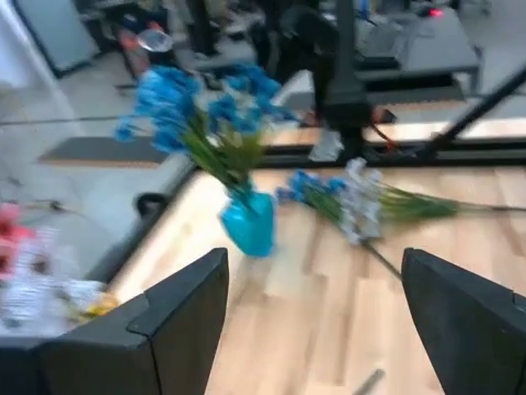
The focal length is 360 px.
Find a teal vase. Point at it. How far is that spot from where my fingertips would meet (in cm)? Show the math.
Where the fingertips would meet: at (317, 262), depth ≈ 11.0 cm
Teal vase: at (249, 213), depth ≈ 53.7 cm
Forward = object depth − fingertip depth = 53.7 − 11.0 = 42.7 cm
Right of the fingertips ≈ -6.4 cm
Down from the fingertips ≈ 0.0 cm
Total distance = √(forward² + right² + down²) = √(42.7² + (-6.4)² + 0.0²) = 43.2 cm
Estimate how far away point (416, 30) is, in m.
1.140
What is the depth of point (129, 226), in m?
2.150
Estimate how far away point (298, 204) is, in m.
0.665
